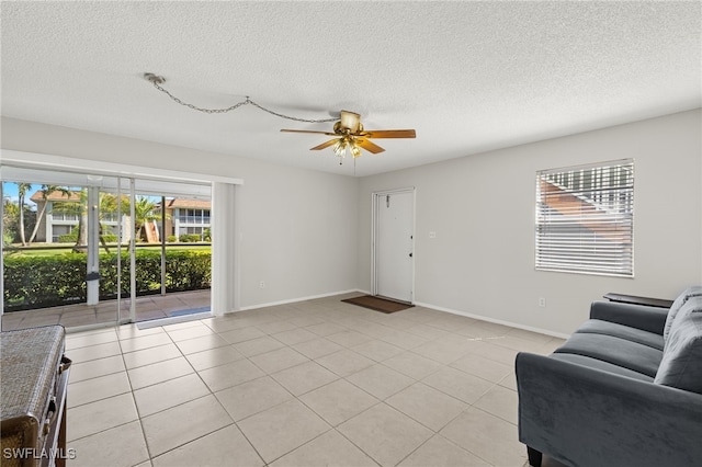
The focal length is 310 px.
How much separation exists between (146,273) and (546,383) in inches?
259

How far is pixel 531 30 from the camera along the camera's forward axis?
1.81 m

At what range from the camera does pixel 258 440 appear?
1909 millimetres

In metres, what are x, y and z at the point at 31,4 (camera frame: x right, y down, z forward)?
(-1.71, -1.22, 1.63)

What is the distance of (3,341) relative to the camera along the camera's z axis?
43.6 inches

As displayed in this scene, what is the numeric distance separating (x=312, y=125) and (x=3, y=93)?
106 inches

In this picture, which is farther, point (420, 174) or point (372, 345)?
point (420, 174)

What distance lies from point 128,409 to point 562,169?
495 cm

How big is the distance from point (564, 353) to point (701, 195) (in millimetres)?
2330

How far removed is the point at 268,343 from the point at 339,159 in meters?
2.96

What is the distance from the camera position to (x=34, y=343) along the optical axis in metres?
1.12

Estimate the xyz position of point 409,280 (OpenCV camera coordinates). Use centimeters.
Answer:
(108, 86, 561)

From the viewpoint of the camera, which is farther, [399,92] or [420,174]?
[420,174]

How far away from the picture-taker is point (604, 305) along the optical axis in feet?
9.07

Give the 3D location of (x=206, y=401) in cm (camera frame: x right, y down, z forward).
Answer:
(-110, 128, 232)

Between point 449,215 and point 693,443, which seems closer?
point 693,443

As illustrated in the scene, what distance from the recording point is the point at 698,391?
1.31 meters

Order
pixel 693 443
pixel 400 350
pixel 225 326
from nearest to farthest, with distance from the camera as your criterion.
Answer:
1. pixel 693 443
2. pixel 400 350
3. pixel 225 326

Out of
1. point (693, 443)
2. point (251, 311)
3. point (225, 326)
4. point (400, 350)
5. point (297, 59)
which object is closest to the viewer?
point (693, 443)

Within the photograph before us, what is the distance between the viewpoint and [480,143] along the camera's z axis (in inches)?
158

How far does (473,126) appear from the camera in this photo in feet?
11.2

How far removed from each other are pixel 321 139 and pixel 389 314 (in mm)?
2826

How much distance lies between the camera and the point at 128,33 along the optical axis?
1.85 meters
